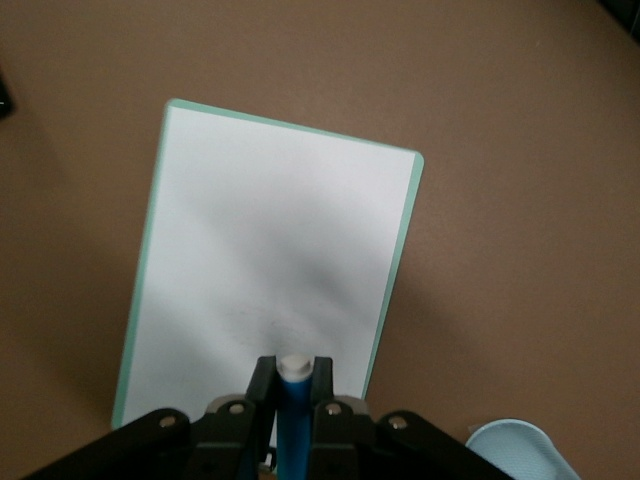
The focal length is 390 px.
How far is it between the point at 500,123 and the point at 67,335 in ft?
1.40

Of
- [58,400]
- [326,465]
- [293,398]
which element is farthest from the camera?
[58,400]

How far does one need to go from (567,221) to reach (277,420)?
0.937ft

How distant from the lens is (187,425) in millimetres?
112

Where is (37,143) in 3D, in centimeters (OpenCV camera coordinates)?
(-25.4, -8.8, 34.2)

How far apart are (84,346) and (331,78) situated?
1.077 ft

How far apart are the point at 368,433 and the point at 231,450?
4.1 cm

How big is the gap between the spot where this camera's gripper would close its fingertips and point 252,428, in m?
0.06

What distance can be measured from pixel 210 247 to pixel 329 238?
0.10m

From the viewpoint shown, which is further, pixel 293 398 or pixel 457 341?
pixel 457 341

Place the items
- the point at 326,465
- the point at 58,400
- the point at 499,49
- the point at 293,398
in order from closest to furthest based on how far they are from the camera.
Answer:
the point at 326,465, the point at 293,398, the point at 499,49, the point at 58,400

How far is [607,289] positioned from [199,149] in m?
0.36

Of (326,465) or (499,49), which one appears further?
(499,49)

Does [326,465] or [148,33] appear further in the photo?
[148,33]

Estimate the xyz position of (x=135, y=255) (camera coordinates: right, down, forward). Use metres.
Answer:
(-0.167, 0.012, 0.345)

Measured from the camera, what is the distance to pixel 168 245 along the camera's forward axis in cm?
34.1

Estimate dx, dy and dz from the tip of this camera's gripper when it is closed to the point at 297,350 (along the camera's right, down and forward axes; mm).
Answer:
(-11, 36, 177)

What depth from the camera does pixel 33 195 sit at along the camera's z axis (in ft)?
1.14

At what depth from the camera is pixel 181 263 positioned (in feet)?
1.12

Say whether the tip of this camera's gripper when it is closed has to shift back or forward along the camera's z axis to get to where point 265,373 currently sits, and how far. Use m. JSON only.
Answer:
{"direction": "back", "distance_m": 0.020}

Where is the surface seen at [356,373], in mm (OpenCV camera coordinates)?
(30, 116, 339)

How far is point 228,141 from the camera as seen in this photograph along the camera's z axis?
329 millimetres

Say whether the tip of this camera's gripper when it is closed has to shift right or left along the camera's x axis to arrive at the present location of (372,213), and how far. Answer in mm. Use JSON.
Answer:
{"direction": "right", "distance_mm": 53}

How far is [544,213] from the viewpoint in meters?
0.32

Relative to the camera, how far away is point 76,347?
0.36m

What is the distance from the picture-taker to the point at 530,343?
12.93 inches

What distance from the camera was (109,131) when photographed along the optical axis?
33.6 centimetres
